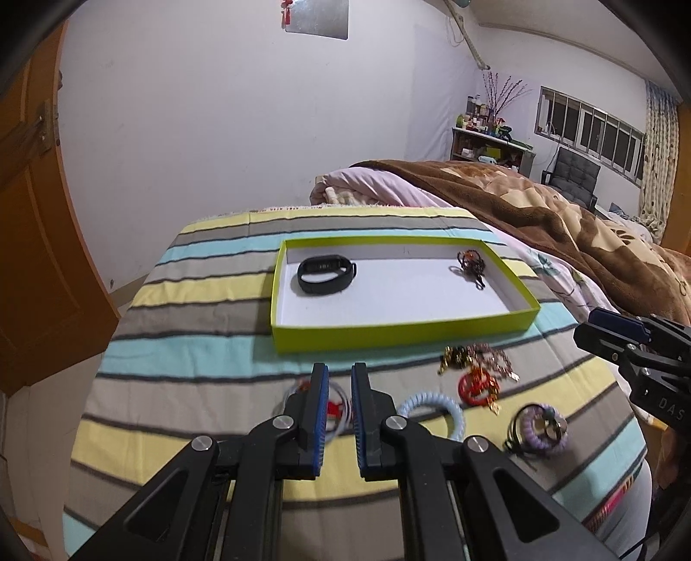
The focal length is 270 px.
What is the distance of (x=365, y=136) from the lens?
4.708ft

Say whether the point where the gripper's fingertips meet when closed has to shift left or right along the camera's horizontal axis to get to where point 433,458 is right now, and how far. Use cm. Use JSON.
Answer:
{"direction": "right", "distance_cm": 2.5}

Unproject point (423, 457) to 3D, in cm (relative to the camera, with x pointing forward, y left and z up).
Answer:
(6.1, -2.2, -4.2)

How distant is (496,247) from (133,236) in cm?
133.7

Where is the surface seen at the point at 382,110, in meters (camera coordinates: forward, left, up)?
(1.383, -0.261, 1.242)

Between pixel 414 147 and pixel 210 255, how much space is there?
6.386 feet

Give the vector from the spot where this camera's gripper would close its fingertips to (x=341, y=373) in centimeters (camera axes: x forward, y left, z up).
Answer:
(8.2, 0.1, -2.5)

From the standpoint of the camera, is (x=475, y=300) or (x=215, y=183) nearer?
(x=475, y=300)

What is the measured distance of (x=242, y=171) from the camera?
1.108 metres

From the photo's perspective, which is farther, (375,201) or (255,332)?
(375,201)

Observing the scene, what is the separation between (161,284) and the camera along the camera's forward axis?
29.1cm

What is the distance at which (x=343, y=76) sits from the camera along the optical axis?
1090mm

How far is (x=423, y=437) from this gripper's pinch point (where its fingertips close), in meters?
0.066

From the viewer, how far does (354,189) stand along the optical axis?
0.706 m

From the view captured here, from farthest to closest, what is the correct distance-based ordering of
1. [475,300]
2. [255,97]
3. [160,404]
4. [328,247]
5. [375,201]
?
[255,97] → [375,201] → [328,247] → [475,300] → [160,404]

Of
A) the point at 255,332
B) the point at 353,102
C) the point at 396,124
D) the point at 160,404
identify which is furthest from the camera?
the point at 396,124

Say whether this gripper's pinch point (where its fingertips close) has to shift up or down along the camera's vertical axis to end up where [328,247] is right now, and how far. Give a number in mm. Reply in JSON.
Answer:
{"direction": "up", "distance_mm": 102}

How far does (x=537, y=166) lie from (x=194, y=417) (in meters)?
2.846

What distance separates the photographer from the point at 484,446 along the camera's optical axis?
6.2 cm

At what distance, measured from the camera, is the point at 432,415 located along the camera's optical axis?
7.23 inches

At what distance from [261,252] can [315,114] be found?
1.228 metres

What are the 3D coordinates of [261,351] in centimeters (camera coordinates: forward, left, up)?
(22.5, 7.2, -4.4)

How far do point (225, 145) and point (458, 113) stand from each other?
210.9cm

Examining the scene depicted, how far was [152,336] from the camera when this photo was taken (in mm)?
224

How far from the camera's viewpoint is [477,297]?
0.952ft

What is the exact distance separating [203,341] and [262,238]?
205 millimetres

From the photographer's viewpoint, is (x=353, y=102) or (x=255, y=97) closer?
(x=255, y=97)
